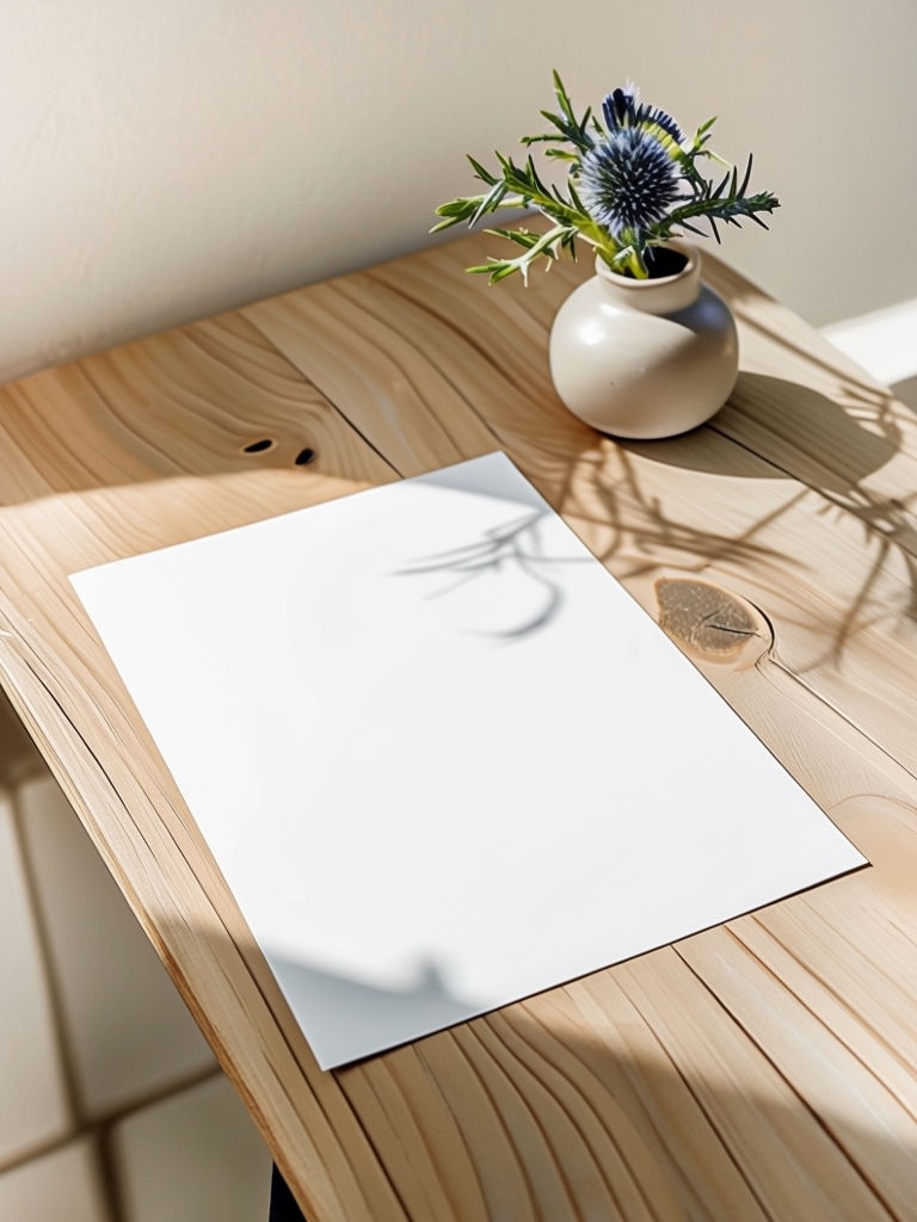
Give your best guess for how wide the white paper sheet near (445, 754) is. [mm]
The width of the white paper sheet near (445, 754) is 244 millimetres.
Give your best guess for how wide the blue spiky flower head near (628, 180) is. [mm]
The width of the blue spiky flower head near (628, 180) is 48 millimetres.
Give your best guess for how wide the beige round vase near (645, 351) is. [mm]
The width of the beige round vase near (645, 351) is 88 millimetres.
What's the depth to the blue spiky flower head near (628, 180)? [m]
The camera sees the blue spiky flower head near (628, 180) at a depth of 0.937 metres.
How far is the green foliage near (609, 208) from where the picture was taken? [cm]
From the lens, the green foliage near (609, 208) is about 94.8 centimetres away.
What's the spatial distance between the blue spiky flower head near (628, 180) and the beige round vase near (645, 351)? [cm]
distance from the blue spiky flower head near (628, 180) to the beige round vase near (645, 351) is roughly 8.5 centimetres
